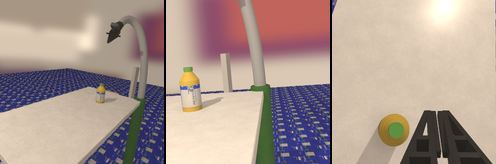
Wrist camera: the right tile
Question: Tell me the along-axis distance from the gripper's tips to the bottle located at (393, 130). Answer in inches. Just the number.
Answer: 7.8

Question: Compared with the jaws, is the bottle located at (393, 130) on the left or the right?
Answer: left

